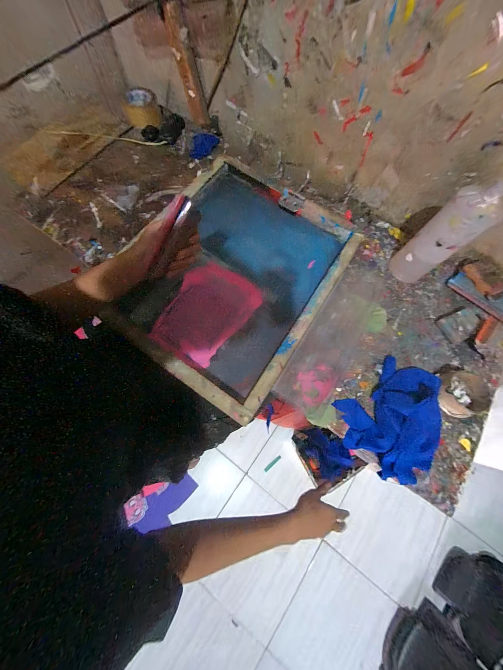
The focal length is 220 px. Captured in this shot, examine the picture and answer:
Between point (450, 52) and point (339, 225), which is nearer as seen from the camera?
point (450, 52)

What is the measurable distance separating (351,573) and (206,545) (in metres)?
1.007

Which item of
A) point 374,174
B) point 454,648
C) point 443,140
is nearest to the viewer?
point 443,140

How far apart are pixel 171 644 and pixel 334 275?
4.742ft

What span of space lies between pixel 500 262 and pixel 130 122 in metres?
1.096

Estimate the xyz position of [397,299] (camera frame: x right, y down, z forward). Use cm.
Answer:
(35.7, -8.6, 54.7)

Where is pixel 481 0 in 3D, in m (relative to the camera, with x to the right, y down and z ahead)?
(0.330, -0.480, 0.321)

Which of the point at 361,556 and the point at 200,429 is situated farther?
the point at 361,556

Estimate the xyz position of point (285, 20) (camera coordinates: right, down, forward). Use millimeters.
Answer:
(69, -645, 459)

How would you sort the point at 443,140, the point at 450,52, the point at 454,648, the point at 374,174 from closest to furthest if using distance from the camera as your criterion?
the point at 450,52, the point at 443,140, the point at 374,174, the point at 454,648

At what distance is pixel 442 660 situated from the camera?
75.2 cm

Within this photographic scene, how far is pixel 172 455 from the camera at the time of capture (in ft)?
1.588

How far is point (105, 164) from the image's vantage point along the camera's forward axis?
68.2 cm

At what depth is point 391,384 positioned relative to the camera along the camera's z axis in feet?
1.570

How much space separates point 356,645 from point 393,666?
0.119 metres

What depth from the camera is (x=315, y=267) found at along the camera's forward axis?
55.4 cm

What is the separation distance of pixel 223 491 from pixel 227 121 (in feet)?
4.409

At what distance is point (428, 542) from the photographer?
35.51 inches

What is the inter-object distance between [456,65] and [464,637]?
1624 mm

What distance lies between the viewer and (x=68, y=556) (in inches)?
13.13

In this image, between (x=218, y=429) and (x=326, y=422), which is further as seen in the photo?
(x=218, y=429)

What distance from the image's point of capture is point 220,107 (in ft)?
2.174

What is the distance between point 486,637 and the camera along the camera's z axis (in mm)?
784
